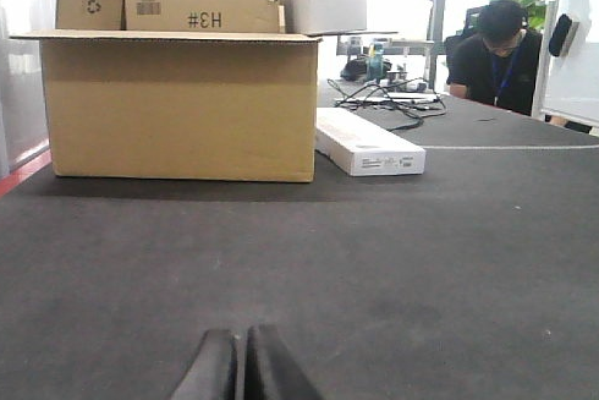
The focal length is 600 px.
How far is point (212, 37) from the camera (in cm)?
89.8
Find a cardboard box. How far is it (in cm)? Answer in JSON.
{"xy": [144, 103], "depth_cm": 98.3}
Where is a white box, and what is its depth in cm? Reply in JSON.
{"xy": [322, 7], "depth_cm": 87.5}
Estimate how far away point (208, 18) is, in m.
0.98
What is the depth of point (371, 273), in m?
0.66
